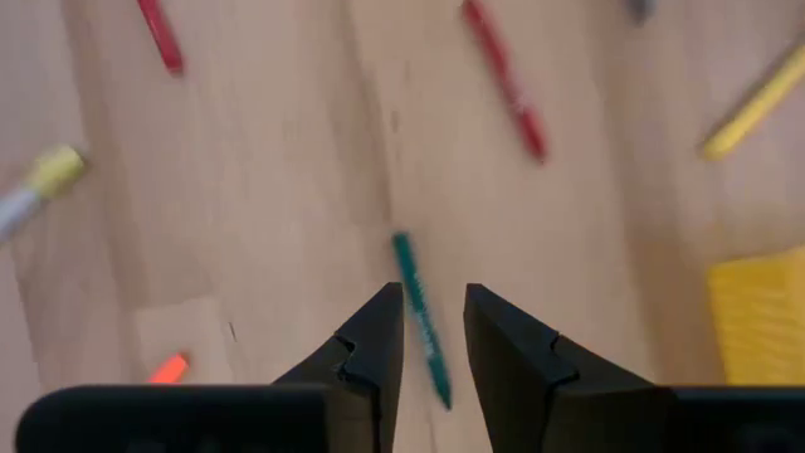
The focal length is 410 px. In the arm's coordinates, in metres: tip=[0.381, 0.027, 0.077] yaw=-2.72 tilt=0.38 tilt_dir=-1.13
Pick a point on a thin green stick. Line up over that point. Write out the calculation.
Thin green stick: at (418, 316)
Where the gripper would land: (424, 271)
Offset right in the picture ≈ -0.003 m
Offset up in the picture ≈ -0.021 m
Picture right, in the arm's axes = (cos(yaw), sin(yaw)) = (cos(-2.72), sin(-2.72)) = (-0.912, -0.409)
Picture up, in the arm's axes = (-sin(yaw), cos(yaw)) = (0.409, -0.912)
Move = offset right × picture right + offset up × picture up = -0.003 × (-0.912, -0.409) + (-0.021) × (0.409, -0.912) = (-0.006, 0.020) m
Goal = tip + move = (0.381, 0.027) + (-0.006, 0.020) = (0.375, 0.047) m
Length of the move = √((-0.006)² + 0.020²) = 0.021 m
Lined up before moving (within 0.02 m)? 0.021 ≥ 0.02, so no
